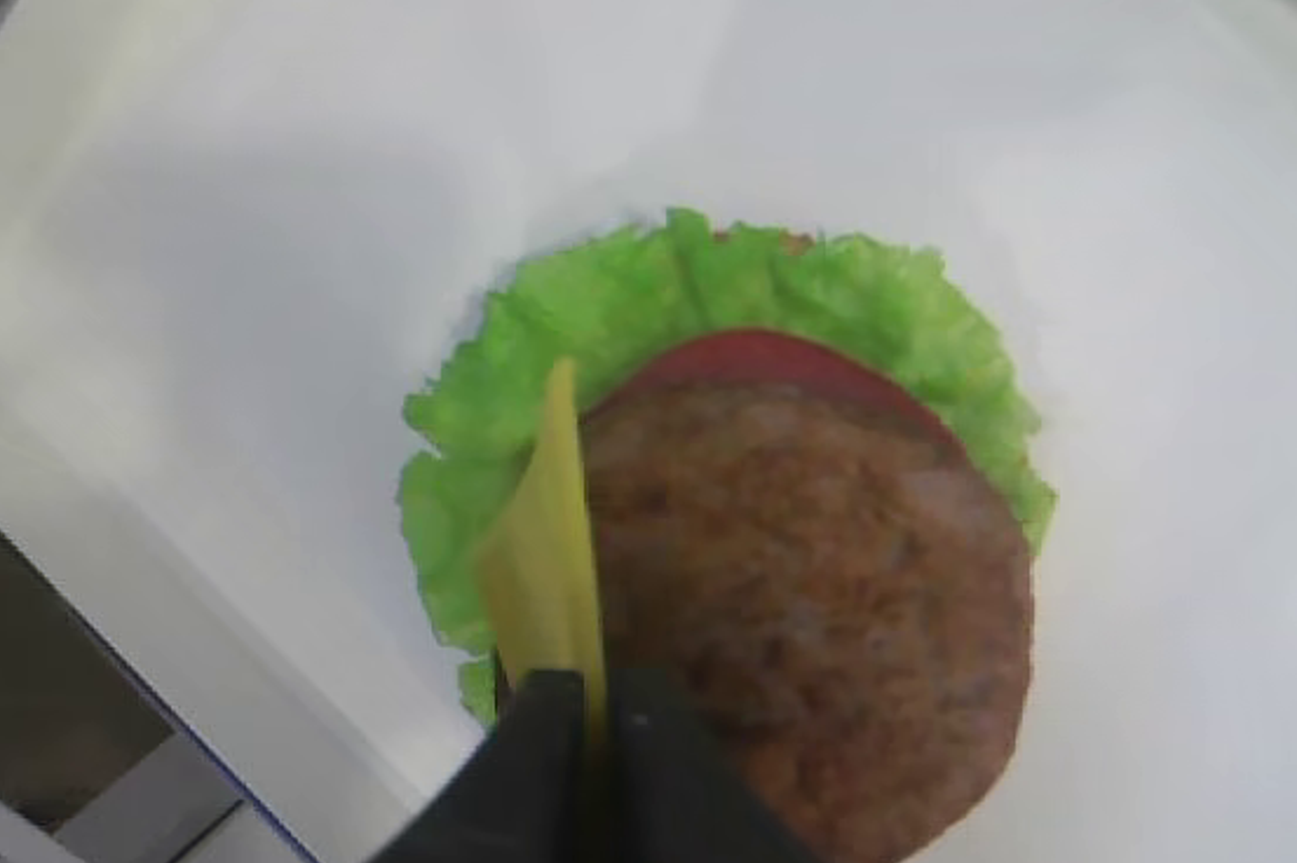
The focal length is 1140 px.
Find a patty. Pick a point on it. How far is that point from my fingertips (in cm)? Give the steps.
Where the fingertips would meet: pixel (595, 836), depth ≈ 11.9 cm
Patty: pixel (807, 554), depth ≈ 18.6 cm
Forward = object depth - fingertip depth = 18.6 - 11.9 = 6.7 cm
Right of the fingertips ≈ 3.4 cm
Down from the fingertips ≈ -2.7 cm
Distance = √(forward² + right² + down²) = √(6.7² + 3.4² + (-2.7)²) = 8.0 cm
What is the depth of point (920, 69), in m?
0.21
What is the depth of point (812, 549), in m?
0.19
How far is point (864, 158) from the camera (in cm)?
21.8
